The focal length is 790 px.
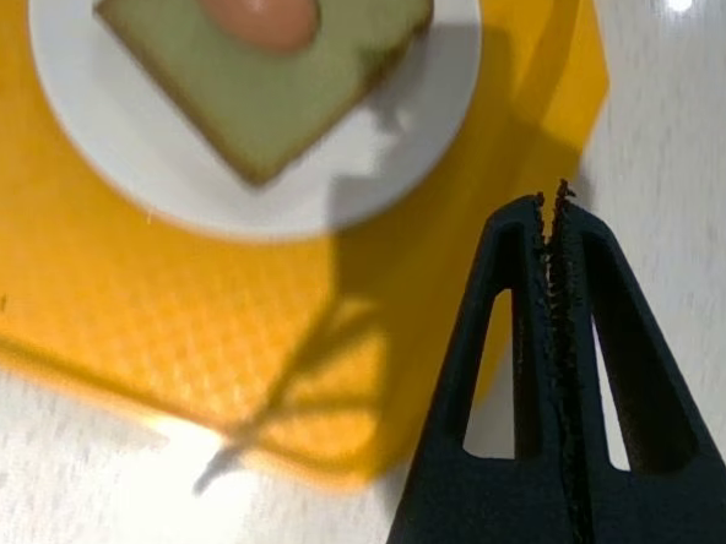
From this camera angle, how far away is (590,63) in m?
0.38

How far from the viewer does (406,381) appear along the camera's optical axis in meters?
0.39

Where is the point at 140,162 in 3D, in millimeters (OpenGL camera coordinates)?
(-99, 49, -371)

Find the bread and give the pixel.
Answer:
[280, 69]

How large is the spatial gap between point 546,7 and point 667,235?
136 mm

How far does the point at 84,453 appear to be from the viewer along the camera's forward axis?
0.38 meters

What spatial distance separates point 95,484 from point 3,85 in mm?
186

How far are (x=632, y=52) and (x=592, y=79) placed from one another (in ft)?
0.16

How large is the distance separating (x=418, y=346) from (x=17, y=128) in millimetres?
209

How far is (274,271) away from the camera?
0.39 m

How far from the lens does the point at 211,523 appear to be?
38.3 cm

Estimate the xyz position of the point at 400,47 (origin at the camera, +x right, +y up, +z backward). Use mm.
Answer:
(18, 105, -373)

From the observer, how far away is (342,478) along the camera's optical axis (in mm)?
378

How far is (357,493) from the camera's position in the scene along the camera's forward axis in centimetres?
38.9

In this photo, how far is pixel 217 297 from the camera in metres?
0.39
